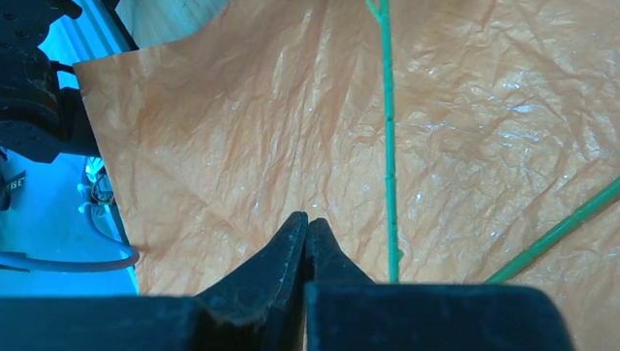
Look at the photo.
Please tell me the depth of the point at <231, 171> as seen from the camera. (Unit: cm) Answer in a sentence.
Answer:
The point at <231, 171> is at a depth of 33.8cm.
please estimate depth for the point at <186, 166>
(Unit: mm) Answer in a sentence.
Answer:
The estimated depth of the point at <186, 166> from the camera is 367mm.
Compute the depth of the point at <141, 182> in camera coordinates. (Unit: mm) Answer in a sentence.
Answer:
The point at <141, 182> lies at roughly 392mm from the camera.
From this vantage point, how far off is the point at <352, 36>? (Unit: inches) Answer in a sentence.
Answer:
From the viewpoint of this photo, the point at <352, 36> is 10.5in away.
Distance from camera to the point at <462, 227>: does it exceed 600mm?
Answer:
Nope.
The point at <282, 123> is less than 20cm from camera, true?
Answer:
Nope.
